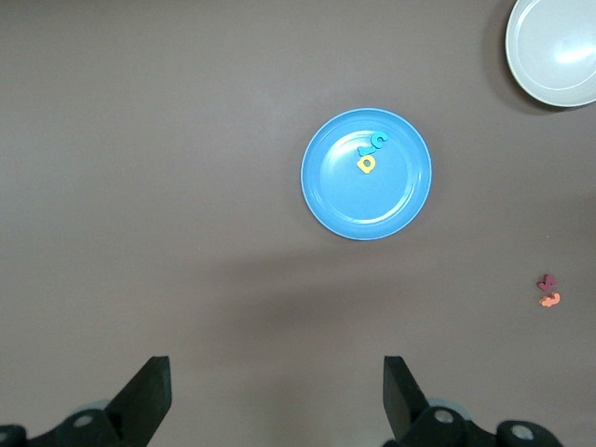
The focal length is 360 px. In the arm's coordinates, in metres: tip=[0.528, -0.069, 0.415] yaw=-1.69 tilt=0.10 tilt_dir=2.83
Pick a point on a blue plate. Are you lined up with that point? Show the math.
Blue plate: pixel (367, 168)
Where the gripper would land: (299, 217)
Offset right in the picture ≈ 0.105 m
Offset up in the picture ≈ 0.076 m
Picture right, in the arm's axes = (cos(yaw), sin(yaw)) = (cos(-1.69), sin(-1.69)) = (-0.119, -0.993)
Picture up, in the arm's axes = (-sin(yaw), cos(yaw)) = (0.993, -0.119)
Move = offset right · picture right + offset up · picture up = 0.105 · (-0.119, -0.993) + 0.076 · (0.993, -0.119) = (0.063, -0.113) m
Target = tip + move = (0.528, -0.069) + (0.063, -0.113) = (0.591, -0.182) m
Distance to move = √(0.063² + (-0.113)²) = 0.129 m
Lined up (within 0.02 m)? 0.129 ≥ 0.02, so no
